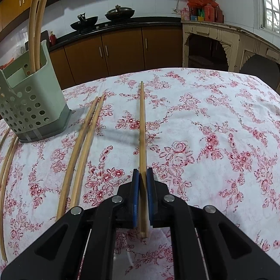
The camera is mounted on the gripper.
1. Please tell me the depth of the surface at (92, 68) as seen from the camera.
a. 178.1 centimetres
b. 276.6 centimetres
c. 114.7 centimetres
c
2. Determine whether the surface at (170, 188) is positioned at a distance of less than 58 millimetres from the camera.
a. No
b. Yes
a
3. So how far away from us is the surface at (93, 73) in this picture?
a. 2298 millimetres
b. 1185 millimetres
b
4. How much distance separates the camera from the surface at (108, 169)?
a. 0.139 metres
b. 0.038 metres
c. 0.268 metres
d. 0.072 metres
a
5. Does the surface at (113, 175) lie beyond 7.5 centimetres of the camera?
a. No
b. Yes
b
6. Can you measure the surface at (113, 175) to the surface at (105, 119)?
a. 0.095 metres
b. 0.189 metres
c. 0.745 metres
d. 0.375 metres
a
